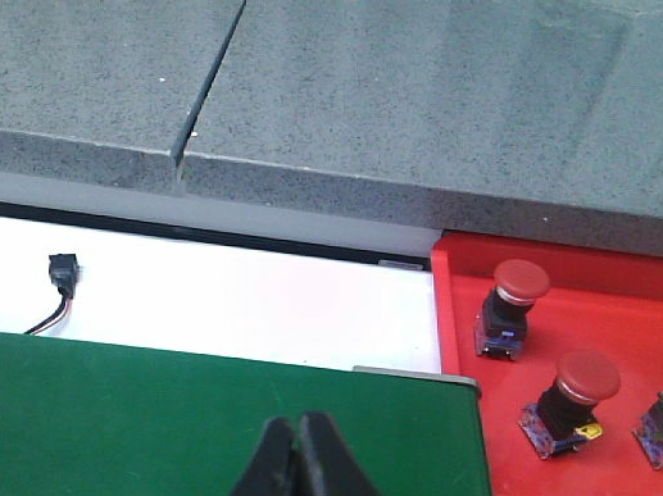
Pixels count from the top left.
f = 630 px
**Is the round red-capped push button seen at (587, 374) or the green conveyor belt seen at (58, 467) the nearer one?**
the green conveyor belt

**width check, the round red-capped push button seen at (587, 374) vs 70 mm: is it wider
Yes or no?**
no

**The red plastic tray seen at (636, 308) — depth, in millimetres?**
roughly 539 mm

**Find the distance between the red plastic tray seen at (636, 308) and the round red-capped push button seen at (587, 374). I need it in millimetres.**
roughly 194 mm

